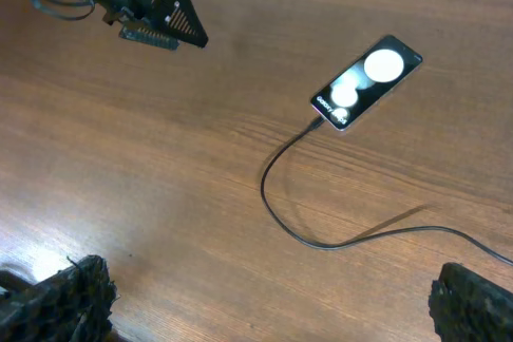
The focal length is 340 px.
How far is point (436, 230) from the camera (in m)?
0.417
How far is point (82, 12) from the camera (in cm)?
70.5
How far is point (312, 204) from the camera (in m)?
0.461
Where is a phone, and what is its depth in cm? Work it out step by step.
Location: (368, 79)
Endpoints: (324, 117), (408, 46)
Span in pixels = √((408 - 324)² + (117 - 46)²) = 110 px
Real span ≈ 16.7 cm
Depth = focal length · real span / span in pixels = 340 · 16.7 / 110 = 51.6 cm
